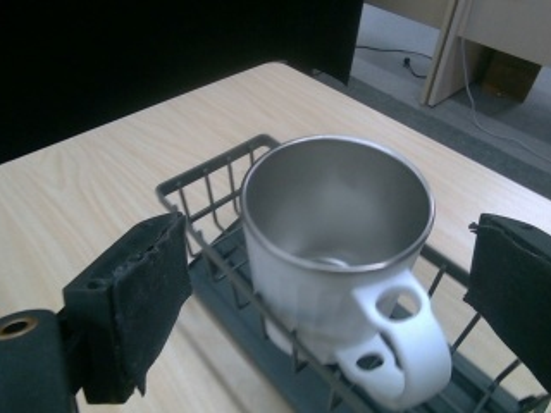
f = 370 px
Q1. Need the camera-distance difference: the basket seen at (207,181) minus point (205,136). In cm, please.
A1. -18.5

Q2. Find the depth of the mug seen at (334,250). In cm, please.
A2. 23.6

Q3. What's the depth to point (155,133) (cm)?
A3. 45.7

